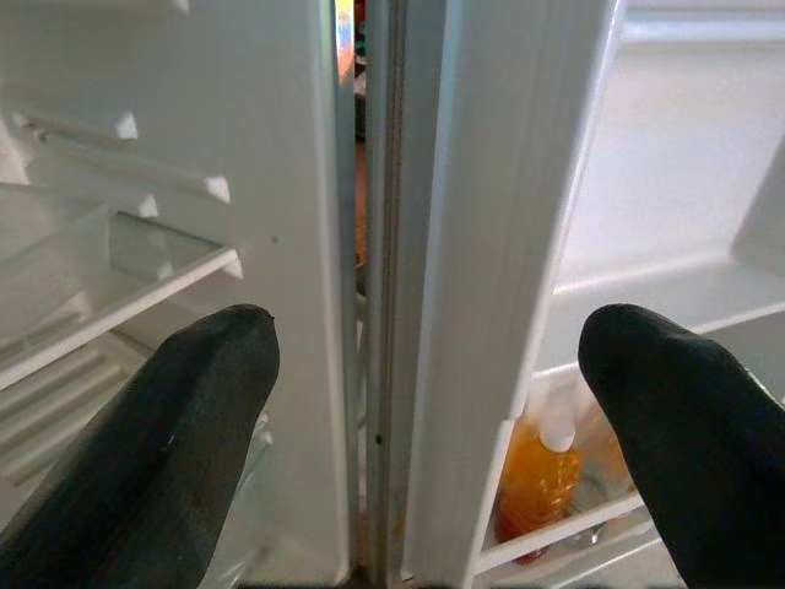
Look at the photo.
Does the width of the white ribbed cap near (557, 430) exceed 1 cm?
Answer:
Yes
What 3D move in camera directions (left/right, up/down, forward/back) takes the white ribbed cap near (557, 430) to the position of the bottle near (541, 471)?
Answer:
Left 1.1 cm, down 4.1 cm, forward 1.0 cm
